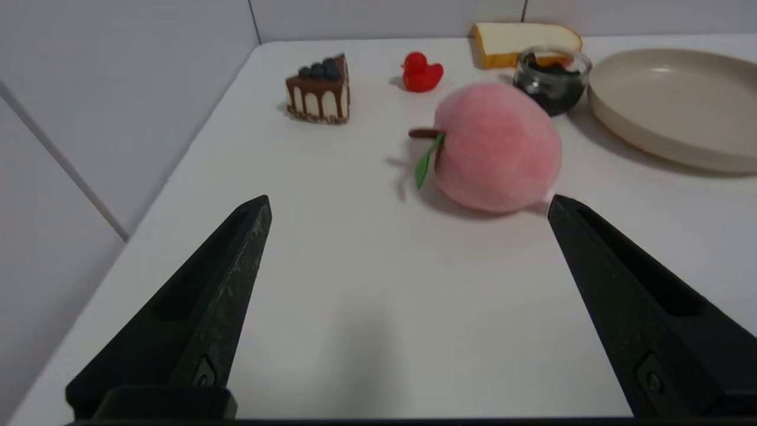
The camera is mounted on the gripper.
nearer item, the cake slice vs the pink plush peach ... pink plush peach
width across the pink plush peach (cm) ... 10
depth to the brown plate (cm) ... 35
